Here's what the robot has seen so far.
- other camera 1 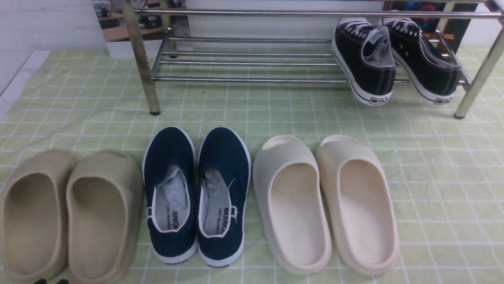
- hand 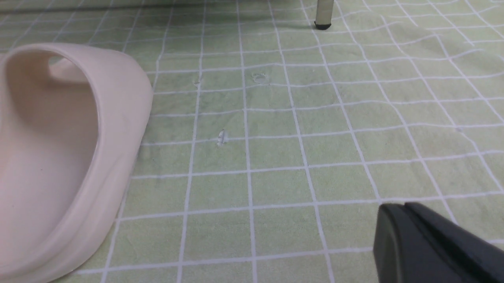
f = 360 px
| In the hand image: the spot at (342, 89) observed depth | 14.6 in |
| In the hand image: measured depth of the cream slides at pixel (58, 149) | 11.7 in |
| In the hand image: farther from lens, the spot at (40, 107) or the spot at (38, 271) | The spot at (40, 107) |
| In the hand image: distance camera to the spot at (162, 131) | 13.1 in |
